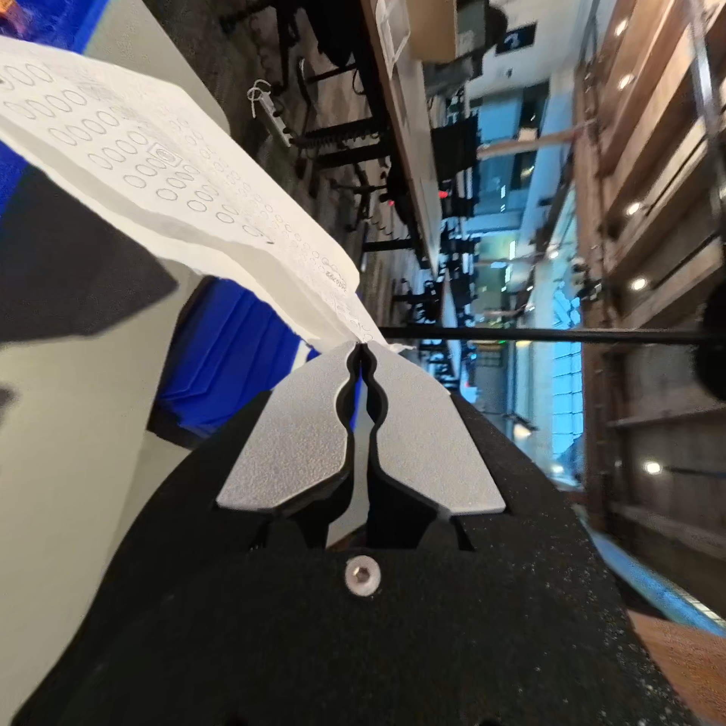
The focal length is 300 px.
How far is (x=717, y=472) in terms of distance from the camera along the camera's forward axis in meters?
3.037

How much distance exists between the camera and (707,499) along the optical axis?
3163 millimetres

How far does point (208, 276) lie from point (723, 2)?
5.368 metres

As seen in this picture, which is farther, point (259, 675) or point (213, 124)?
point (213, 124)

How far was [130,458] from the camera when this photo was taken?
32.3 cm

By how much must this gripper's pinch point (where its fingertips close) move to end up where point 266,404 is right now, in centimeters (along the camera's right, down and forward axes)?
(-2.8, 2.1, -5.4)

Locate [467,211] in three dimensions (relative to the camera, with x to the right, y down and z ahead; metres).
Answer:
(1.610, -2.346, 4.708)

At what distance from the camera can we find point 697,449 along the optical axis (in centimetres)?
332.5

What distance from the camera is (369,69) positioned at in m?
1.374

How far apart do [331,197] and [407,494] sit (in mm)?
2711

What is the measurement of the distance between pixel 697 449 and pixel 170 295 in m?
4.986

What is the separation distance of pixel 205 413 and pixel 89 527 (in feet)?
0.464

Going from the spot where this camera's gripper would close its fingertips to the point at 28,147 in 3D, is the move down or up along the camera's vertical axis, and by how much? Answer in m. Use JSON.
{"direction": "up", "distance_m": 0.053}

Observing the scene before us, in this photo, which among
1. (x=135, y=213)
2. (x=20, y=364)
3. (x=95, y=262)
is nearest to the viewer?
(x=135, y=213)

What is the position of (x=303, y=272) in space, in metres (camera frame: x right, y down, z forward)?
(-0.026, -0.039, 0.133)

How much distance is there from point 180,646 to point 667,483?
5.548m

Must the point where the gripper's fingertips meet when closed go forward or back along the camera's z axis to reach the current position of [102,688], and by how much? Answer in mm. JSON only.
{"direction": "back", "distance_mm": 106}

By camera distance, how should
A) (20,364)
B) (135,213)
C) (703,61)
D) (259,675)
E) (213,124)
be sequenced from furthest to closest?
1. (703,61)
2. (20,364)
3. (213,124)
4. (135,213)
5. (259,675)

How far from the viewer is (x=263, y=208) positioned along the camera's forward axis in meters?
0.144

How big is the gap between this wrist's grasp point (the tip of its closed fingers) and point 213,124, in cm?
14.3

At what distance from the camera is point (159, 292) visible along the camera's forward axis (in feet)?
1.127

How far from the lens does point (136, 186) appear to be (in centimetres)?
10.5

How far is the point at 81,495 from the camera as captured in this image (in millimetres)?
284

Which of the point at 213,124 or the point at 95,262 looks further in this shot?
the point at 95,262

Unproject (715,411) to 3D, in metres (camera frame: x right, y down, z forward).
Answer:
(3.277, 0.452, 2.834)

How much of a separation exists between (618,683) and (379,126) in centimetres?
199.3

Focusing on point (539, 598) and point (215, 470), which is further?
point (215, 470)
